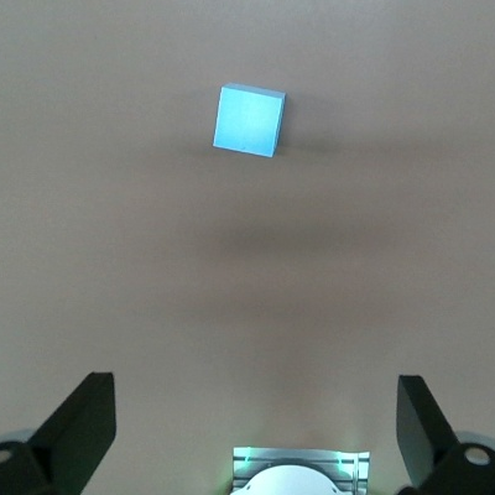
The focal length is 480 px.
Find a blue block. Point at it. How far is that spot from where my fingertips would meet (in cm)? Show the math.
Where the fingertips would meet: at (258, 384), depth ≈ 16.4 cm
Blue block: at (250, 110), depth ≈ 47.3 cm
Ahead = object depth − fingertip depth = 47.3 − 16.4 = 30.9 cm
Right of the fingertips ≈ -2.7 cm
Down from the fingertips ≈ -15.3 cm
Straight-line distance = √(ahead² + right² + down²) = √(30.9² + (-2.7)² + (-15.3)²) = 34.6 cm
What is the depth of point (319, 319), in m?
0.61
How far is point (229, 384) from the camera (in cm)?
65.1
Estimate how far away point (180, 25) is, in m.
0.50
